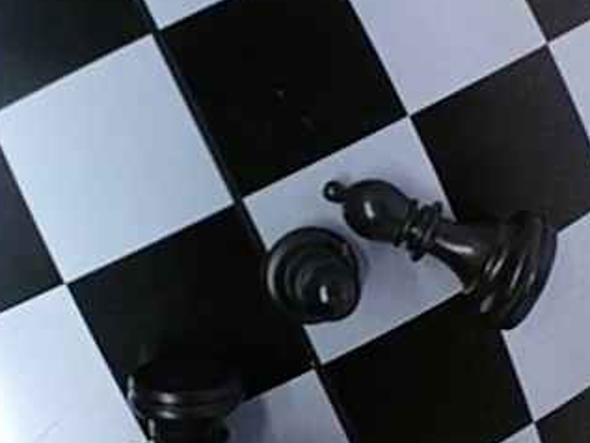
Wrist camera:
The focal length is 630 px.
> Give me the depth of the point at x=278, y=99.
approx. 10.3 cm
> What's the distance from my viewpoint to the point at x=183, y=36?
approx. 10.0 cm
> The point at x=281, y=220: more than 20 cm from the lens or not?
no
